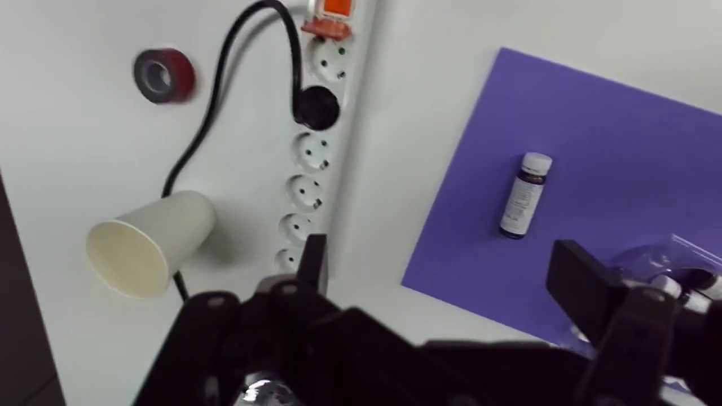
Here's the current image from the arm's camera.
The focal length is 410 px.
the bottle overall length (centimeters): 8
the container z-depth (centimeters): 38
the bottle z-depth (centimeters): 36
